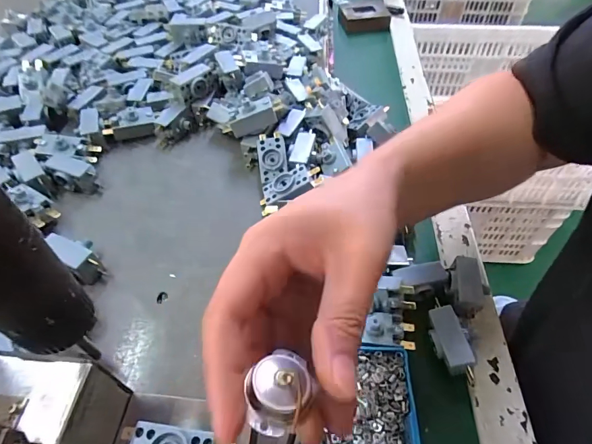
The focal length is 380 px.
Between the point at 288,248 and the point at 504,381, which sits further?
the point at 504,381

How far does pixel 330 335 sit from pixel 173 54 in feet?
1.584

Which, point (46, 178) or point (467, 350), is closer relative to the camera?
point (467, 350)

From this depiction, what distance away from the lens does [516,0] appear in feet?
4.062

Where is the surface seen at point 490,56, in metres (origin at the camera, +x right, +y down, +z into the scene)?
(0.516, -0.442, 1.016)

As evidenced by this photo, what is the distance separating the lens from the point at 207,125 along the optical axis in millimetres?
457

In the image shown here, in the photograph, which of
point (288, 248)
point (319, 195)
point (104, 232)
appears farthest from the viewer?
point (104, 232)

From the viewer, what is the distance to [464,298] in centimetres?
32.1

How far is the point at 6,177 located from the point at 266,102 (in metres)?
0.266

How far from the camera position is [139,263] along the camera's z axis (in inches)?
13.51

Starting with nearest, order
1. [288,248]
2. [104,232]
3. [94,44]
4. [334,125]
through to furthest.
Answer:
[288,248]
[104,232]
[334,125]
[94,44]

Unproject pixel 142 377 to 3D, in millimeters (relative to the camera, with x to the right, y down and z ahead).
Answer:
(-111, 113, 280)

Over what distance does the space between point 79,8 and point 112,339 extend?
55.7 cm

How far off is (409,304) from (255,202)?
171 mm

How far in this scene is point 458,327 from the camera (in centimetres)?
30.8

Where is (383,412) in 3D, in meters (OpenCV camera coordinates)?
(0.064, 0.140, 0.284)

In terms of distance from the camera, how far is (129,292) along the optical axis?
1.069 feet

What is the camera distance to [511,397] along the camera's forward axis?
297 mm

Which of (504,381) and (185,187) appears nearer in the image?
(504,381)

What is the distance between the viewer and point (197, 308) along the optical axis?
0.312 m

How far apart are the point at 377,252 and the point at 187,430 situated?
0.152 metres

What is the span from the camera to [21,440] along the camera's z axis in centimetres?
17.6

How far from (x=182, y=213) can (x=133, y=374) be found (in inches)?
5.92
